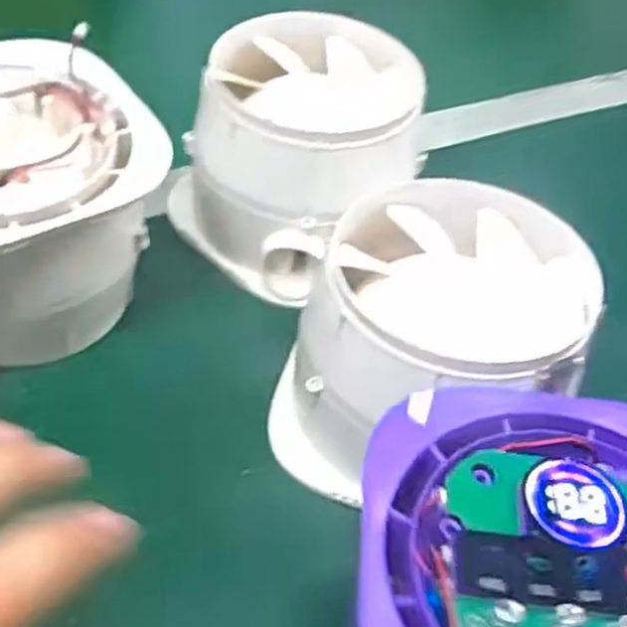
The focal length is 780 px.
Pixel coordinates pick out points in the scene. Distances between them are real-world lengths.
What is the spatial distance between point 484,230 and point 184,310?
196mm

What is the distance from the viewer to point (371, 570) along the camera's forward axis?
0.765ft

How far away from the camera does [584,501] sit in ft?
0.847

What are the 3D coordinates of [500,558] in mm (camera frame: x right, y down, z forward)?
(58, 77, 240)

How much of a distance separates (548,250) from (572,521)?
0.140 m

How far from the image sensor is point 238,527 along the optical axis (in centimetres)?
39.0

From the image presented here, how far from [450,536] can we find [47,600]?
13.1 cm

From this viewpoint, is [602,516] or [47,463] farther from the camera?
[602,516]

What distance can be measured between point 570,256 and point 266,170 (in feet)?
0.511

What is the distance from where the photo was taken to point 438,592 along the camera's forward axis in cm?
23.3

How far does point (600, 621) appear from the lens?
9.16 inches

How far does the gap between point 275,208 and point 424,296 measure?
0.111 metres

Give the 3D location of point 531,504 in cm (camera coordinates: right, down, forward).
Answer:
(7.1, 6.3, 25.5)

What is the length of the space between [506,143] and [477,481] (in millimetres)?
366

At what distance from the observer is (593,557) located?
245mm

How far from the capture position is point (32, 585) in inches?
6.57

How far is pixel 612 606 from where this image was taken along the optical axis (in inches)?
9.19

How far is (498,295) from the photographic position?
13.51 inches

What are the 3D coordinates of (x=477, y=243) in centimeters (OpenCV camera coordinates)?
(7.4, -3.0, 36.8)
